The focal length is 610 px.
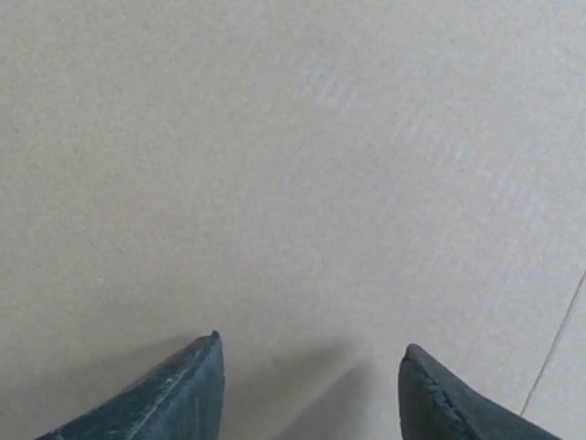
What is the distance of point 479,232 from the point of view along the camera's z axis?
18.8 cm

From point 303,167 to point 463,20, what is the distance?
7.2 centimetres

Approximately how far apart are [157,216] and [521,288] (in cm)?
11.2

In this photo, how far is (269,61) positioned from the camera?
181mm

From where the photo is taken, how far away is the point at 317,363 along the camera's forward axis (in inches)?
6.55

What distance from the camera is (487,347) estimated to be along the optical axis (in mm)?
181

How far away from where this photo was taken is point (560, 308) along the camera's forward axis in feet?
0.62

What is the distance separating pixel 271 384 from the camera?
0.16 meters

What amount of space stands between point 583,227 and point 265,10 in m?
0.12

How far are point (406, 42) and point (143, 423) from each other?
0.471ft

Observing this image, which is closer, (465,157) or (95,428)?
(95,428)

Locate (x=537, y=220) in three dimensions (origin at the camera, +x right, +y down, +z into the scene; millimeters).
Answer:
(79, 0, 194)

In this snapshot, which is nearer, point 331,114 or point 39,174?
point 39,174

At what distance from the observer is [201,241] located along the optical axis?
0.17 metres

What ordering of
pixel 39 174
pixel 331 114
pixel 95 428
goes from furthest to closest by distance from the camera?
pixel 331 114, pixel 39 174, pixel 95 428

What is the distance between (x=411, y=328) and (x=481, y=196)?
0.158 ft

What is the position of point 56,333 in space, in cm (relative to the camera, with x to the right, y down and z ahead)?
(-6.0, 2.9, 15.5)

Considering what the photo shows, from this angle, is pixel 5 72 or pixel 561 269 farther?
pixel 561 269

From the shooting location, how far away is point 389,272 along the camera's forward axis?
0.18 metres

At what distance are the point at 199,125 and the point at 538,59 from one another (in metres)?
0.11

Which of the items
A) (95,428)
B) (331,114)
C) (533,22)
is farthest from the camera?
(533,22)

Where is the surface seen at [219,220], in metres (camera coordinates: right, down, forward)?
(-0.020, 0.000, 0.169)

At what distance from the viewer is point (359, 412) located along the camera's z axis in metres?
0.17
